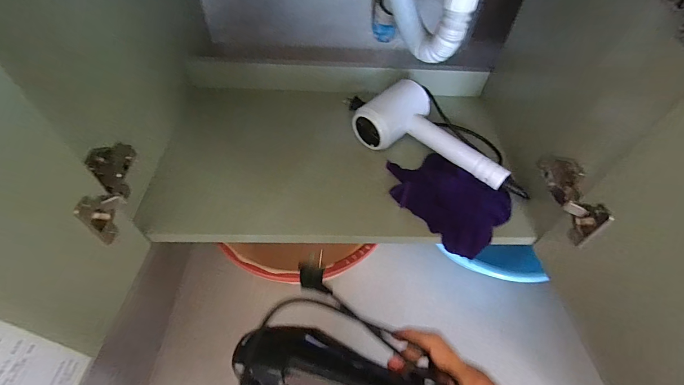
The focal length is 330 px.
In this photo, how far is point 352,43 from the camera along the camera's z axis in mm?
708

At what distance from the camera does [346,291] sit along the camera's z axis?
0.65m

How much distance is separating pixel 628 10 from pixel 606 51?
5.4 cm

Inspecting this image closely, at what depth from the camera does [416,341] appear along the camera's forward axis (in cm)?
28.5

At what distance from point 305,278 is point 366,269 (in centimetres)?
28.8

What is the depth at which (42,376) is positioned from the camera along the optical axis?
0.28 meters

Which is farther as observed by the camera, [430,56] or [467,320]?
[467,320]

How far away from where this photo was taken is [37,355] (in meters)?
0.28

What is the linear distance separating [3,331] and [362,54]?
2.255 ft

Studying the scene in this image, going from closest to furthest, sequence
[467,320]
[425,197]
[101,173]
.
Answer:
[101,173], [425,197], [467,320]

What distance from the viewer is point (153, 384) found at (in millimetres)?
560

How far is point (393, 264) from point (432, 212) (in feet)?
0.91

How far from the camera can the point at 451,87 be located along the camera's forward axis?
606mm

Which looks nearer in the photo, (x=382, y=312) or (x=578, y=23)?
(x=578, y=23)

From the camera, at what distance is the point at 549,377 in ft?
1.95

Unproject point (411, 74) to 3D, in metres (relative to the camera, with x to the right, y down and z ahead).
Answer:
(0.127, -0.214, 0.603)

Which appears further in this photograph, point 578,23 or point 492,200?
point 578,23

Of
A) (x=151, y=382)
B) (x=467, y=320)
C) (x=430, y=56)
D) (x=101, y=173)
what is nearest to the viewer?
(x=101, y=173)

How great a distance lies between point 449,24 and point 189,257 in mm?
599

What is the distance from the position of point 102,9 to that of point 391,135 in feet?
1.39

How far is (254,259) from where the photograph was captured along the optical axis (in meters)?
0.68

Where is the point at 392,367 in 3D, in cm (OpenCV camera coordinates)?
(5.0, 17.1, 31.6)

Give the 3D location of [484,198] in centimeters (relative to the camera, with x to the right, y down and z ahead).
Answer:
(19.4, 0.8, 44.1)
